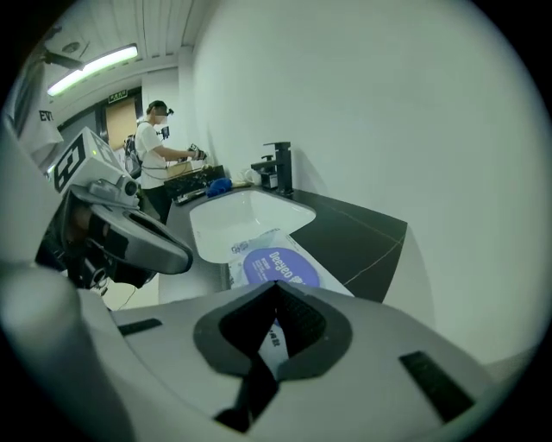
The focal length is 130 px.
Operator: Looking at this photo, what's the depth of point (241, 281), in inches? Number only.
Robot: 5.7
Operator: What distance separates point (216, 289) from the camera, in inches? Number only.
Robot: 6.4
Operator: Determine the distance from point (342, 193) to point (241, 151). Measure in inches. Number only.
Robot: 25.5
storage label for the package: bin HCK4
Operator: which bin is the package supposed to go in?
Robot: it should go in bin HCK4.
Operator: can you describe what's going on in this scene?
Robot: it's a fisheye view of a white-walled room with a sink set into a dark countertop and a black faucet beside it. a package with a purple label is right in front of the gripper, and another gripper-like device is on the left. in the background a person in a white t-shirt and dark cap stands at the counter.
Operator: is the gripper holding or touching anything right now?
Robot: it looks like it's at or gripping the edge of a plastic package with a purple oval label, though the exact contact is hard to see.
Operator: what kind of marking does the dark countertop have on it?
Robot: it has thin, light vein-like lines running across it, a bit like marble.
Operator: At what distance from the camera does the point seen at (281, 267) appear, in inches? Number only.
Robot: 6.0
